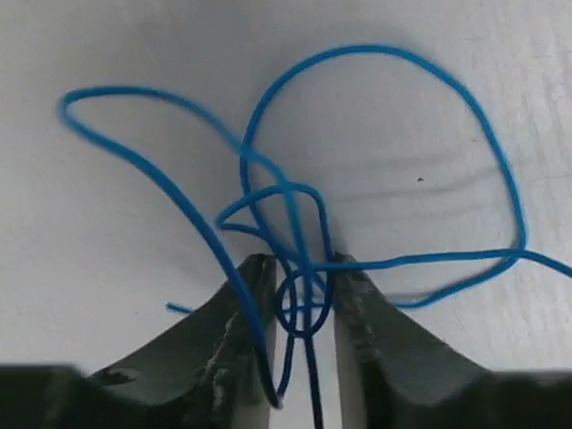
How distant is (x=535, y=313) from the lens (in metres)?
0.144

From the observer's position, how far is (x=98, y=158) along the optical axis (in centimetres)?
13.8

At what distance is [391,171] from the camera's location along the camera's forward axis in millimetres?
129

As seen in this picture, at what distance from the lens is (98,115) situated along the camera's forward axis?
0.433 feet

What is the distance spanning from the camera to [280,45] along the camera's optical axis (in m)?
0.118

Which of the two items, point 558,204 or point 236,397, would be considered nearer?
point 236,397

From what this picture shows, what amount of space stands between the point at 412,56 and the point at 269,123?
3.4 centimetres

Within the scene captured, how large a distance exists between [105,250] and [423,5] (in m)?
0.099

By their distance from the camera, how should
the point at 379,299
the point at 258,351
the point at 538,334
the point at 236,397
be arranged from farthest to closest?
the point at 538,334, the point at 379,299, the point at 258,351, the point at 236,397

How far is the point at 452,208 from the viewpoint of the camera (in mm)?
132

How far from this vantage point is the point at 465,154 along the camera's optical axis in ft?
0.408

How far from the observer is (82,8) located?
0.391ft

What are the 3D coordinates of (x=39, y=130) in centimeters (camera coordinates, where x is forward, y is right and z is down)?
(13.6, -5.8, -2.0)

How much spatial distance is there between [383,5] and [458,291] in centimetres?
7.3

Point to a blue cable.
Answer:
[364, 49]

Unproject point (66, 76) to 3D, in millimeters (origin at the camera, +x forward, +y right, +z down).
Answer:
(128, -48, -31)

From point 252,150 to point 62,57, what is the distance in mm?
46

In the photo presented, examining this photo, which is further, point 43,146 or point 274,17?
point 43,146
